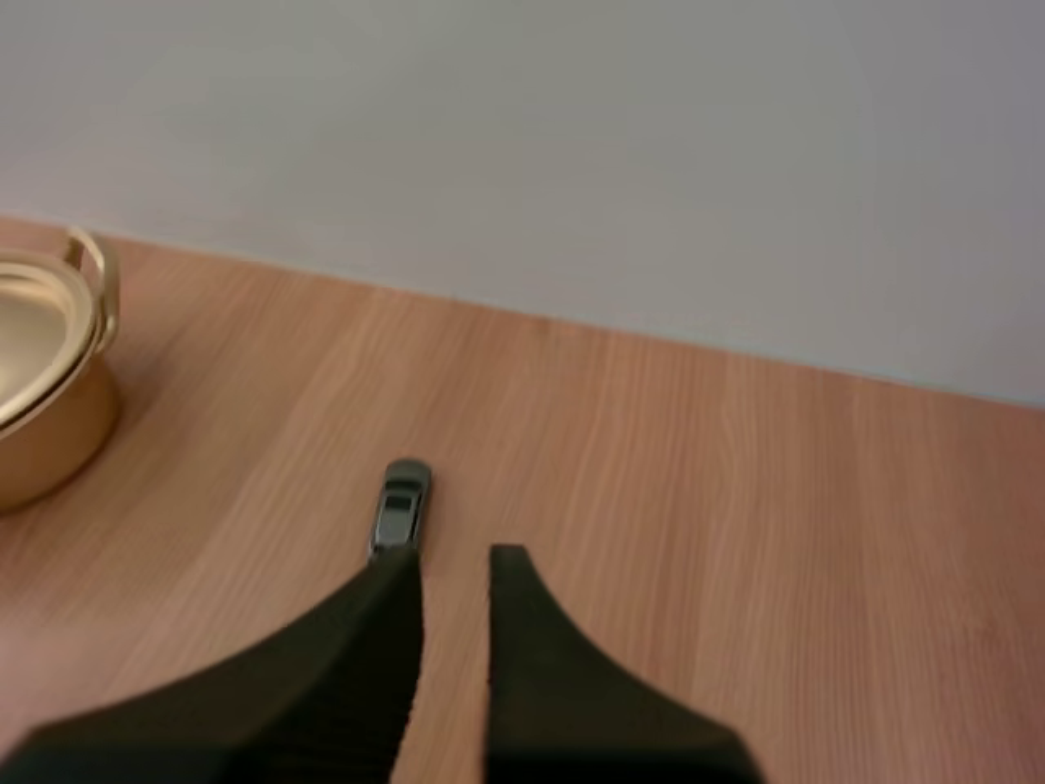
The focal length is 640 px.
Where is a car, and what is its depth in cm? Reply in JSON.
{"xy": [409, 477], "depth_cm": 35.9}
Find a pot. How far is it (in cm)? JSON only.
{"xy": [59, 302], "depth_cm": 36.9}
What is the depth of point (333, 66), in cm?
36.4
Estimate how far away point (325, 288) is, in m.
0.490
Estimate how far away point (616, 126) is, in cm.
34.8
